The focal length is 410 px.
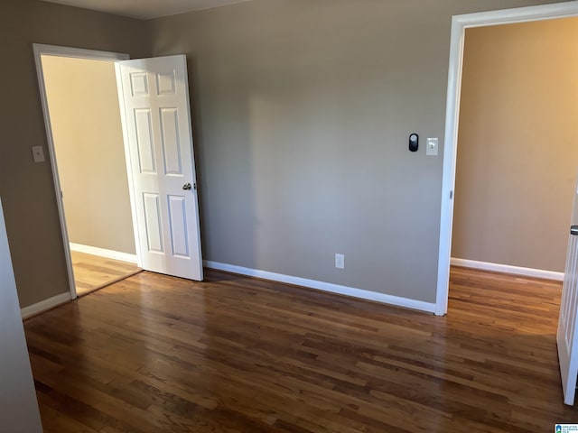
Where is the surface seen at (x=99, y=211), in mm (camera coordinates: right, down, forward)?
(-2078, -55, 4551)

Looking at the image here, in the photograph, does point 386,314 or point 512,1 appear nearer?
point 512,1

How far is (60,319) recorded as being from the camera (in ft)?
10.5

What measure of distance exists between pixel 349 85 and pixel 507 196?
189 centimetres

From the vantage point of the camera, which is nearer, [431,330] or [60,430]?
[60,430]

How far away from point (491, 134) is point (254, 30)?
2.31 m

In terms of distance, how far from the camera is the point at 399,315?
10.3 feet

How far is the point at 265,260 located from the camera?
12.7 feet

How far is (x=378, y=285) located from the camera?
3.35m

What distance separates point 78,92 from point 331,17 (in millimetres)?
2783

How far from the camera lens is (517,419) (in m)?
2.04

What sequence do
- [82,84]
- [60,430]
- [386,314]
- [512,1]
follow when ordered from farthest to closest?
[82,84], [386,314], [512,1], [60,430]

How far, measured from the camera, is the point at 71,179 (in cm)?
466

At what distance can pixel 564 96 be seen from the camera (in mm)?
3445

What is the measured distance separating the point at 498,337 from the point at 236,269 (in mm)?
2334

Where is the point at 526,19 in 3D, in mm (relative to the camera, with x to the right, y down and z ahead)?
(1441, -1200, 2520)

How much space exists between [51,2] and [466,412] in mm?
3938

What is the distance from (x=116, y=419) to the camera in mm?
2121

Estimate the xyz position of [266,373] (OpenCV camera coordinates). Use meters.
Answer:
(-0.13, 0.94, 2.46)

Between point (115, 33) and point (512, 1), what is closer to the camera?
point (512, 1)

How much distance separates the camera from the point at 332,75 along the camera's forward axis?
3154 millimetres

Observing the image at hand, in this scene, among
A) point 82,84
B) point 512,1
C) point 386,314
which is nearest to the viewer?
point 512,1

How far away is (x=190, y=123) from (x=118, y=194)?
1.34 meters
